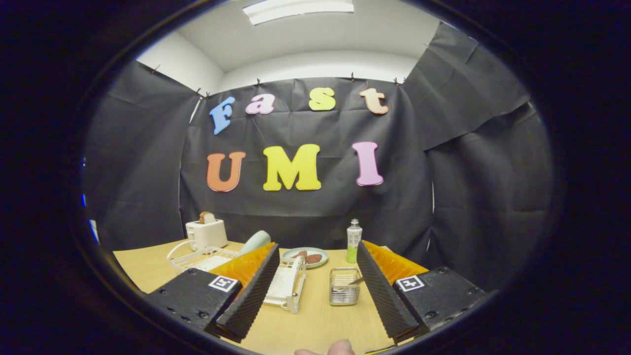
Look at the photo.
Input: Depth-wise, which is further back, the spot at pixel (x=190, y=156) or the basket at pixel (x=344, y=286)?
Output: the spot at pixel (x=190, y=156)
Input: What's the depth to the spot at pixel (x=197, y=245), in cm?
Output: 46.5 cm
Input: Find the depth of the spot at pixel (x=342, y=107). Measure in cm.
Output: 94.1 cm
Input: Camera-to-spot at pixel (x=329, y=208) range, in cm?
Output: 83.5 cm
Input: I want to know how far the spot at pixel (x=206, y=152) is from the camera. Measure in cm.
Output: 87.7 cm
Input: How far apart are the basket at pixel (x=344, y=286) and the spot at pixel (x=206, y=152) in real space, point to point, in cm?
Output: 115.3 cm
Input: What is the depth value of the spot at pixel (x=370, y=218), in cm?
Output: 82.6 cm
